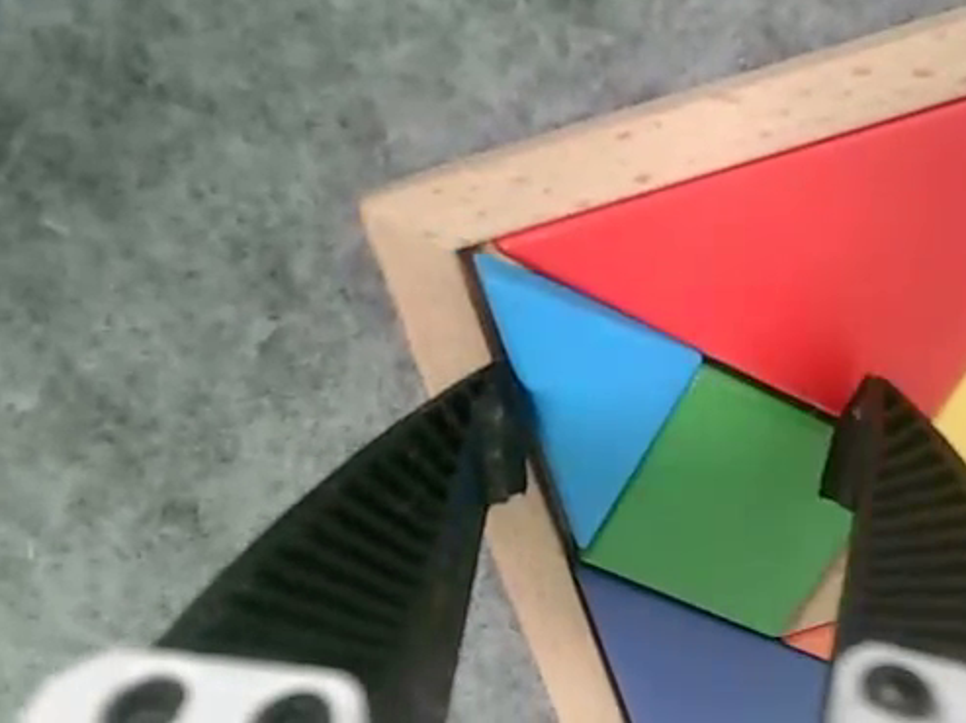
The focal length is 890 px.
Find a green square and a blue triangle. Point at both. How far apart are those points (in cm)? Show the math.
Green square: pixel (724, 526), depth ≈ 14.0 cm
Blue triangle: pixel (607, 380), depth ≈ 13.0 cm
Gap across the image ≈ 3.1 cm
Depth gap = 14.0 - 13.0 = 1.0 cm
Distance = √(gap across the image² + depth gap²) = √(3.1² + 1.0²) = 3.3 cm
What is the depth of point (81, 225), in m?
0.12
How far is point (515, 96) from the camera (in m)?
0.14
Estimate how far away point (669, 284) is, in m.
0.13
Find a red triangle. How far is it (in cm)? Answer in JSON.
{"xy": [875, 249], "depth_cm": 13.1}
